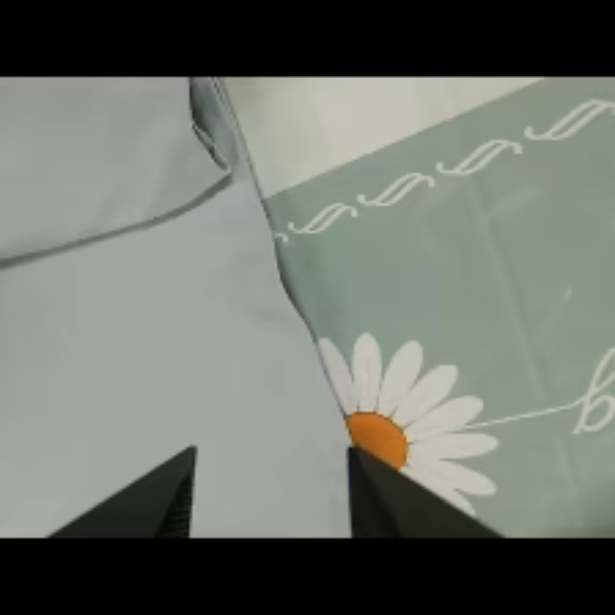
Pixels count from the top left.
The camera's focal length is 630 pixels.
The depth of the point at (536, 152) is twenty-five centimetres.
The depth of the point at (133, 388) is thirty-six centimetres.
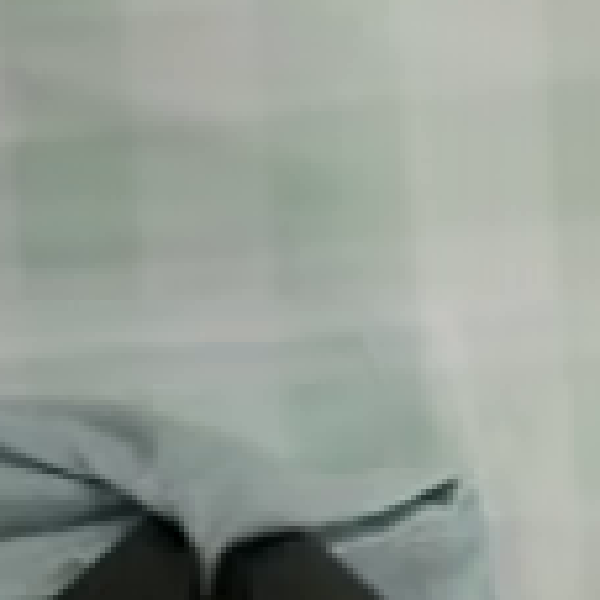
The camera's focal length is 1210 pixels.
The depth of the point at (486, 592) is thirty-five centimetres.
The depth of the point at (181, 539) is seventeen centimetres.
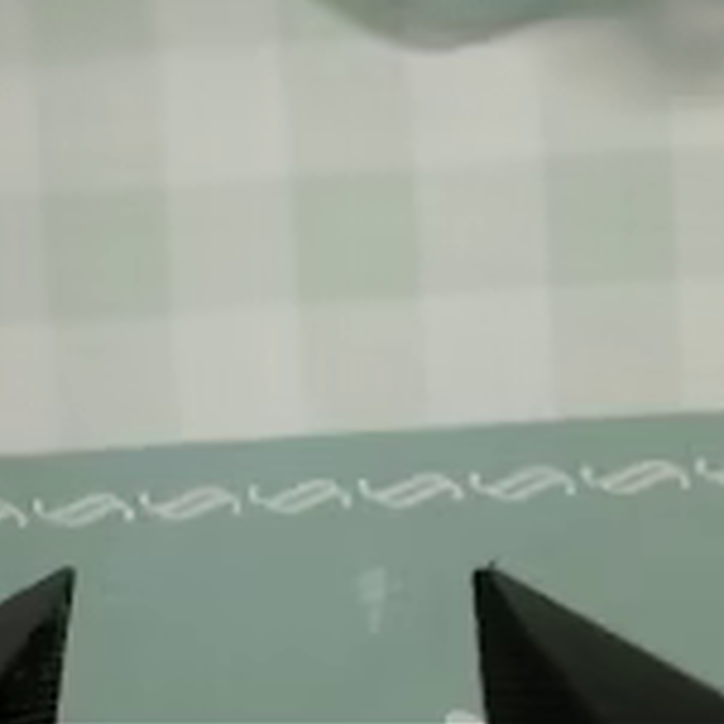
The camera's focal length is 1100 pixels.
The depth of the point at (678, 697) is fourteen centimetres.
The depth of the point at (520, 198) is thirty-five centimetres.
